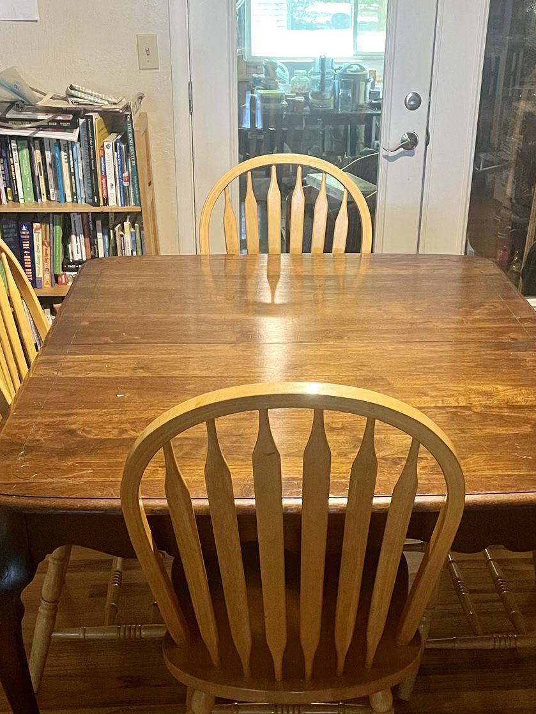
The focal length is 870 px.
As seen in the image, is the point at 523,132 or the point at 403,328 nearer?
the point at 403,328

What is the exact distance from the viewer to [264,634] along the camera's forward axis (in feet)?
4.40

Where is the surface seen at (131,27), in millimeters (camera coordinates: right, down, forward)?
(-462, -1114, 3070)

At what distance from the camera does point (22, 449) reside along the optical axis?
1342 mm

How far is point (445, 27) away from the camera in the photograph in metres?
3.09

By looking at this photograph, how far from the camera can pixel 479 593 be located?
214 cm

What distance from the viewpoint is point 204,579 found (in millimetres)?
1218

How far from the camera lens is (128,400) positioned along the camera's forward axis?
151 cm

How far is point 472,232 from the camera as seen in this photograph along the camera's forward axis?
3.42m

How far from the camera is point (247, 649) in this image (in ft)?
4.17

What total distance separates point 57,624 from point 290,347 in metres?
0.93

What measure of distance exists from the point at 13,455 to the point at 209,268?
0.97 meters

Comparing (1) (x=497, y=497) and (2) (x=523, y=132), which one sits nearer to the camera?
(1) (x=497, y=497)

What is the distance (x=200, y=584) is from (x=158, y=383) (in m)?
0.47

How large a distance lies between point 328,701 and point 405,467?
42 centimetres

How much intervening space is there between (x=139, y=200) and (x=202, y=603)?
200 cm

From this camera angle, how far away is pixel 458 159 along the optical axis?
3.26m

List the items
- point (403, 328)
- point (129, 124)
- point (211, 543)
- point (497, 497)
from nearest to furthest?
point (497, 497), point (211, 543), point (403, 328), point (129, 124)

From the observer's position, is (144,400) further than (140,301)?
No

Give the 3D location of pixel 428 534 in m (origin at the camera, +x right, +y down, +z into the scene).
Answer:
(0.25, 0.27, 1.32)

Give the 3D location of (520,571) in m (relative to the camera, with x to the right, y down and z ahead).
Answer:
(0.66, 0.56, 2.23)

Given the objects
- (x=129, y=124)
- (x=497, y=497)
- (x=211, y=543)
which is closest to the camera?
(x=497, y=497)

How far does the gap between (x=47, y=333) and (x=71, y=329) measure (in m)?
0.09
